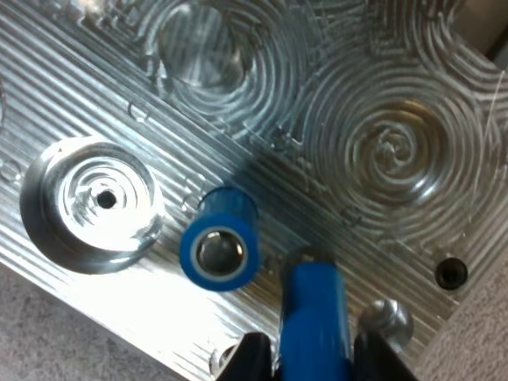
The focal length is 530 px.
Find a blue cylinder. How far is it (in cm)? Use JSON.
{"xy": [219, 250], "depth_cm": 11.9}
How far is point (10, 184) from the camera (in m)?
0.159
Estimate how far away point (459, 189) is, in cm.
16.7
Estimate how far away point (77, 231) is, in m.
0.166
